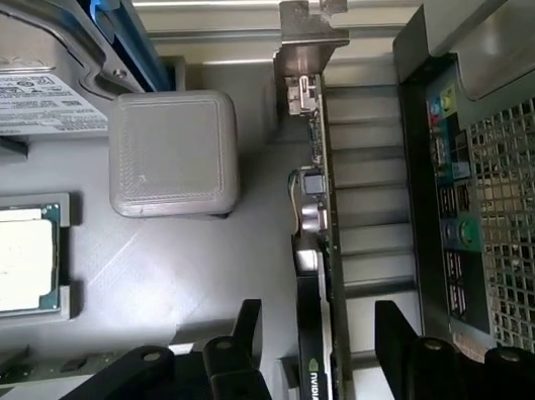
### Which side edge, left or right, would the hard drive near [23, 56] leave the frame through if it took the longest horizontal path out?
Right

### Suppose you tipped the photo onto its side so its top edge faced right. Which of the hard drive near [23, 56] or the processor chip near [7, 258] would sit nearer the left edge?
The processor chip

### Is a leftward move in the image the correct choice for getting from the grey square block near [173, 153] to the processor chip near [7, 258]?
Yes

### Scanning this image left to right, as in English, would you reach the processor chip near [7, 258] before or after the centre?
Before

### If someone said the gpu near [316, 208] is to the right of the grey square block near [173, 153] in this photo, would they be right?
Yes

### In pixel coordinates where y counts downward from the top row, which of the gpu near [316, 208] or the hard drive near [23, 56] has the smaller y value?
The hard drive

